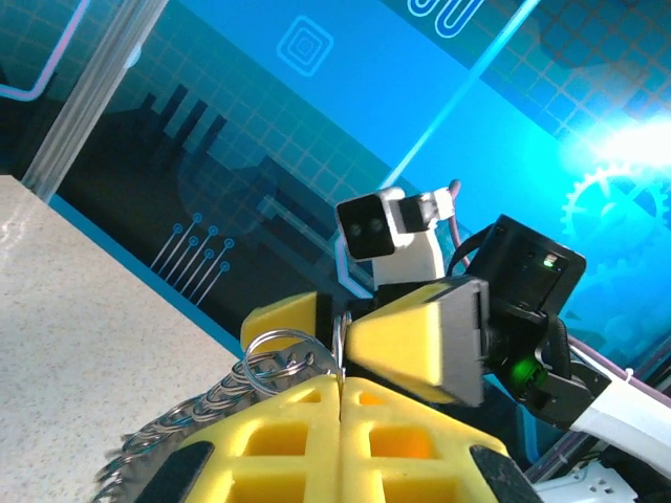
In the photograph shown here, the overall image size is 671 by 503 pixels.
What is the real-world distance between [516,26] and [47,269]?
0.769 m

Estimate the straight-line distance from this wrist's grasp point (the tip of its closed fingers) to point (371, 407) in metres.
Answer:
0.019

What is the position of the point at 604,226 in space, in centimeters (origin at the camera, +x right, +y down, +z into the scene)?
(42.5, -3.8, 63.9)

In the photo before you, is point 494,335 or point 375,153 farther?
point 375,153

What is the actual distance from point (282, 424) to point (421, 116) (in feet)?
2.117

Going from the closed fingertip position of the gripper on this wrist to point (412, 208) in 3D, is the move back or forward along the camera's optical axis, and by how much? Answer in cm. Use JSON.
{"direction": "forward", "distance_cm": 15.8}

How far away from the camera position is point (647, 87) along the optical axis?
60.0 centimetres

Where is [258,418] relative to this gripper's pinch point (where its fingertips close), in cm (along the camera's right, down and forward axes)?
(-1.5, -0.5, -2.2)

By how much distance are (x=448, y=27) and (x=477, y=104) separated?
0.125 meters

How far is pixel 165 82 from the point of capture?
27.53 inches

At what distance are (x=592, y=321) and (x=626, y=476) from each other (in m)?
0.305

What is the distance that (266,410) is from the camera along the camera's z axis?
0.243 feet

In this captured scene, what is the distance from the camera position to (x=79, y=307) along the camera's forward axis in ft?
1.788

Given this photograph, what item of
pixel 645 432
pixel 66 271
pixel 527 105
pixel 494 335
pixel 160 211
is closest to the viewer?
pixel 494 335

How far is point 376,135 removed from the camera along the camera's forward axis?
2.179 ft

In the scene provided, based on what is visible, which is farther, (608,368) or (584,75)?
(584,75)

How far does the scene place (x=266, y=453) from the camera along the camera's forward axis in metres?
0.071

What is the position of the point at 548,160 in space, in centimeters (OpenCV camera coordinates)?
(33.4, -14.1, 63.5)

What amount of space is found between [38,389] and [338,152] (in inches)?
20.01

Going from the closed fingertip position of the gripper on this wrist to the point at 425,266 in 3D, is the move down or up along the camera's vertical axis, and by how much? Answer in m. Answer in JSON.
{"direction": "up", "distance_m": 0.024}

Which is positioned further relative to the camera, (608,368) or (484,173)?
(484,173)

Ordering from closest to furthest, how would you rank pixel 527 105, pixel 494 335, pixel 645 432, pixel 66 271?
pixel 494 335, pixel 645 432, pixel 66 271, pixel 527 105

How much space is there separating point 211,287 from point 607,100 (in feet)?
2.348

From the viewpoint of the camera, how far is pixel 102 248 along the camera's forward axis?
2.267 ft

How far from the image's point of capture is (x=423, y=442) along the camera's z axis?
6.9 centimetres

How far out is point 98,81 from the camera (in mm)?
687

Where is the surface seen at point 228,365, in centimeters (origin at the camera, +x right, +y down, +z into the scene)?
(-17.3, 18.4, 65.6)
